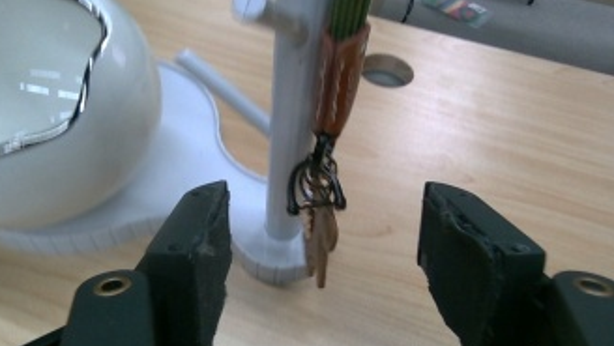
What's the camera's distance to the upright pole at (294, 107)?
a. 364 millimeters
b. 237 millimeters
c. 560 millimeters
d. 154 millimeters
d.
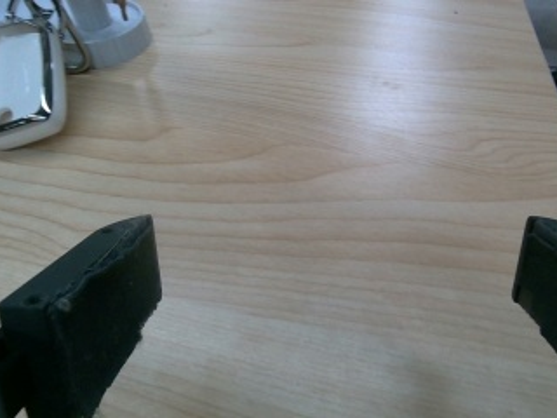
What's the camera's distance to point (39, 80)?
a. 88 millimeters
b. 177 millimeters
b.
